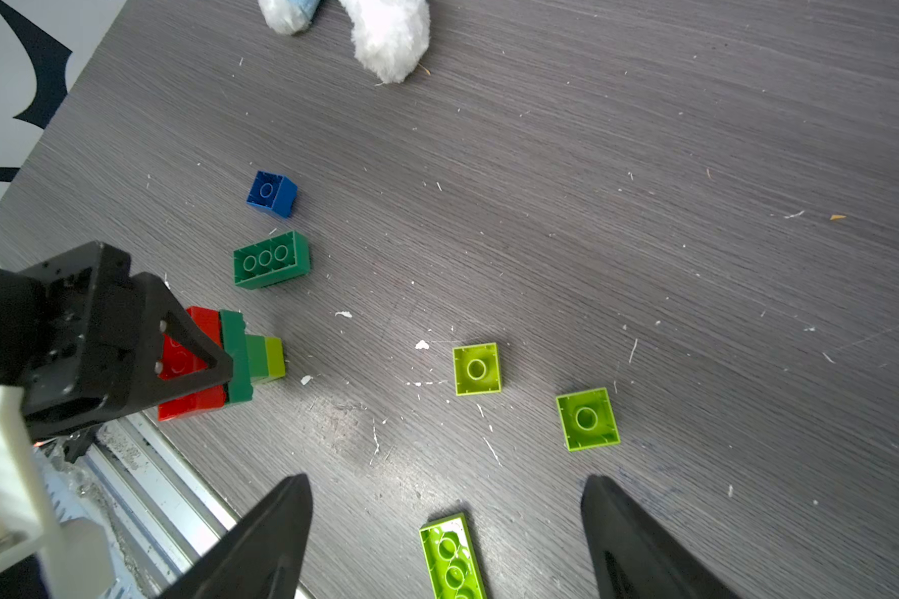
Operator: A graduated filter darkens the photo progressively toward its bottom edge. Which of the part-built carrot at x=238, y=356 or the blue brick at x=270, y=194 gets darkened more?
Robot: the part-built carrot
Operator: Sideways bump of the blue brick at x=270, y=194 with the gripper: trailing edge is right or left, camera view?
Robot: right
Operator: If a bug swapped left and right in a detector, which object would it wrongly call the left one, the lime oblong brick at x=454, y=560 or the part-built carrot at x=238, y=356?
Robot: the lime oblong brick
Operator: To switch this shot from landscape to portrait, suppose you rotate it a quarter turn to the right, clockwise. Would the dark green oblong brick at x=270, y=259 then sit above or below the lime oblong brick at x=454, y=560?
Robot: above
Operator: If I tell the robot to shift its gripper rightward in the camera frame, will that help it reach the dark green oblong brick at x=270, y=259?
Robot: no
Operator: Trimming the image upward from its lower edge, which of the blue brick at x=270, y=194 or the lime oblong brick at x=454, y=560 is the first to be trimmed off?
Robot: the lime oblong brick
